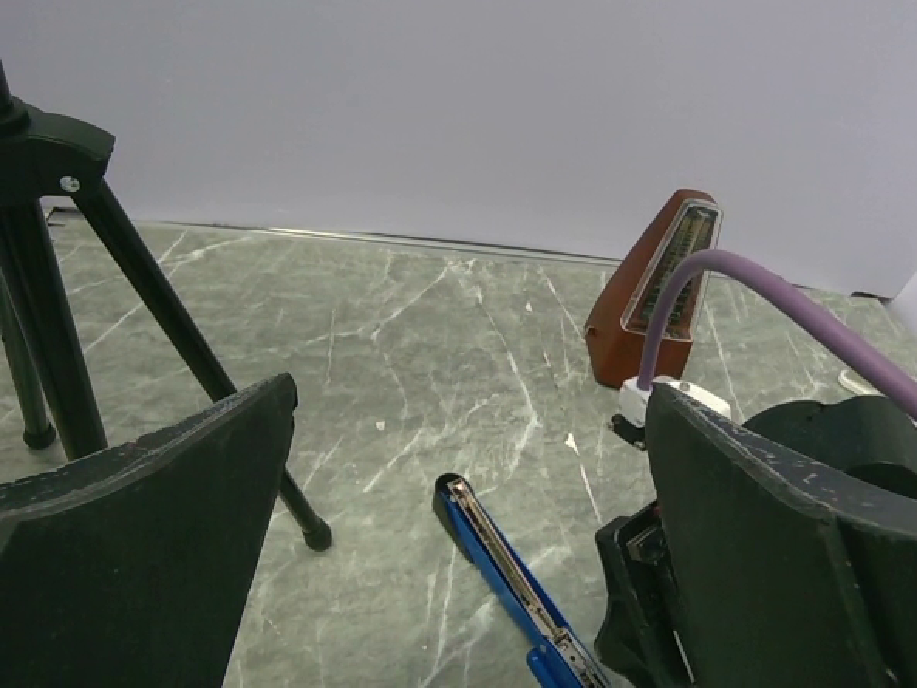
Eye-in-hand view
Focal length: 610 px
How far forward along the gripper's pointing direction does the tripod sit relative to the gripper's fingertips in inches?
3.6
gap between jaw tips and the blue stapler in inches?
12.5
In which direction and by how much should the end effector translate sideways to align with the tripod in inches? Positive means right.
-5.8
